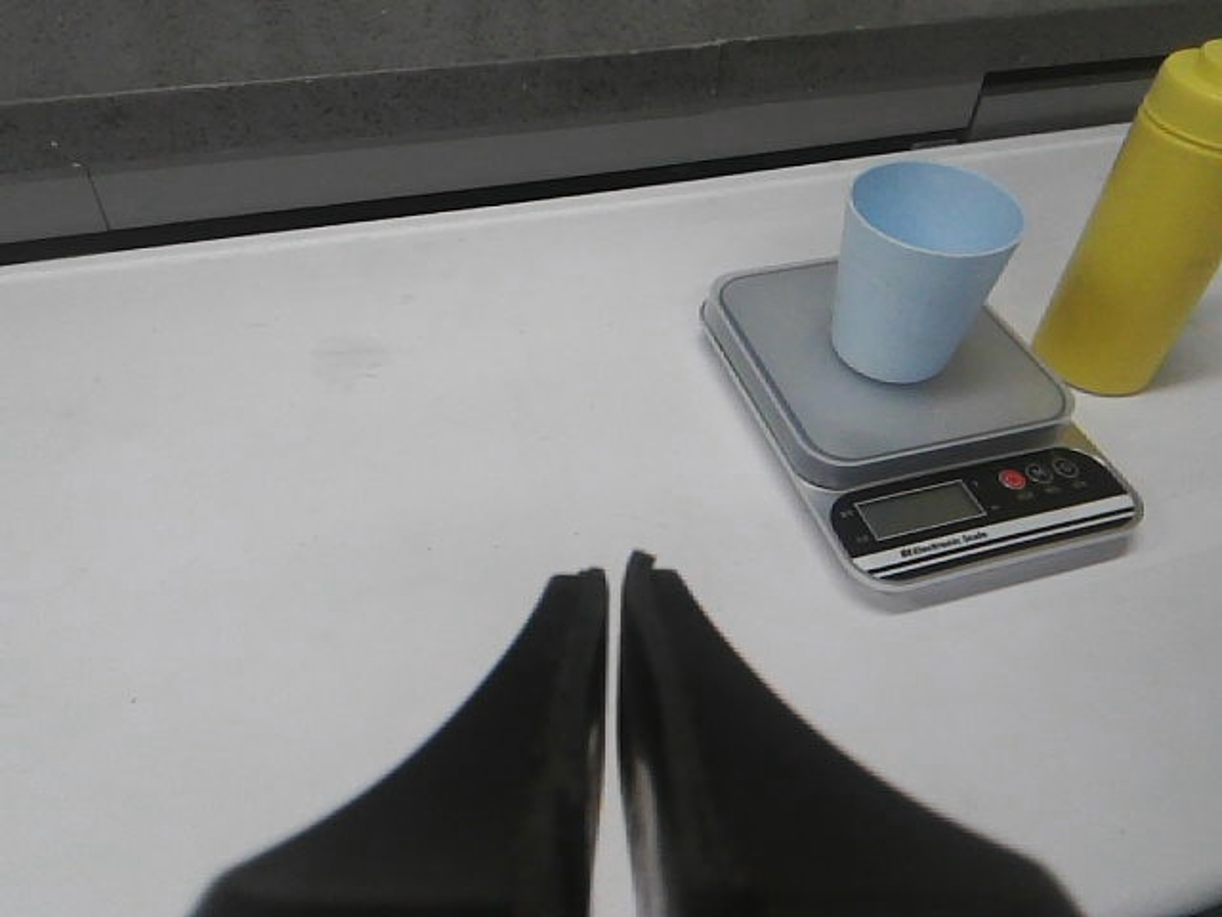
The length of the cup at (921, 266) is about 10.0 centimeters.
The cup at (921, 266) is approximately 6.6 centimeters in width.
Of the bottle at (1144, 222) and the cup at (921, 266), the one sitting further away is the bottle.
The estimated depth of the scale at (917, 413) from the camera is 43.6 centimeters.
